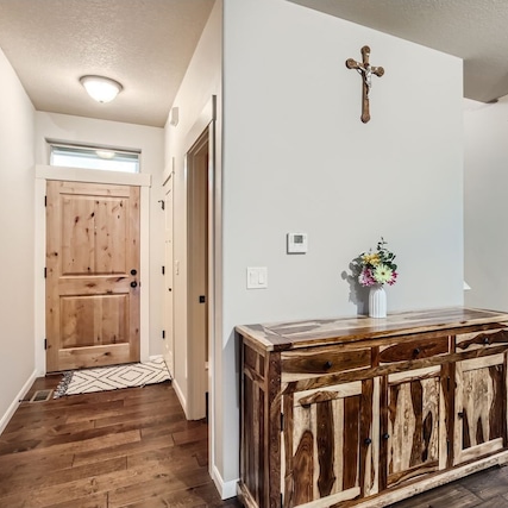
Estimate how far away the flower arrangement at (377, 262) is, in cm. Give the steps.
Edges: (358, 283), (395, 254)
Physical size ≈ 27.7 cm
Size in pixels = √((395 − 358)² + (283 − 254)²) = 47 px
Focal length ≈ 370 px
Distance from the camera = focal length × physical size / size in pixels = 370 × 27.7 / 47 = 218.1 cm
